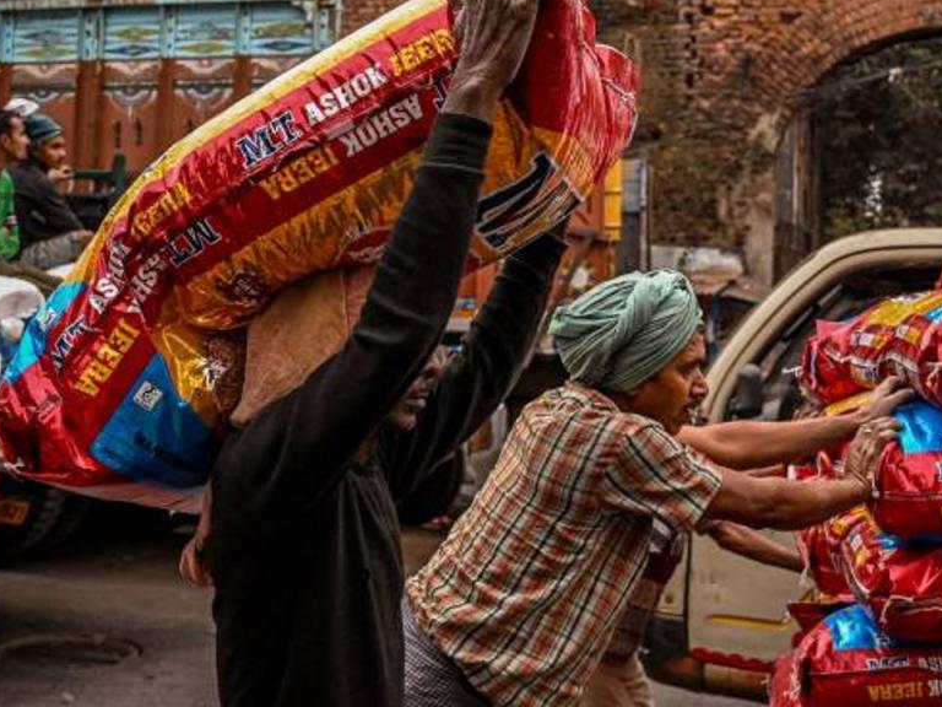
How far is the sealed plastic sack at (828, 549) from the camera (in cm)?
308.8
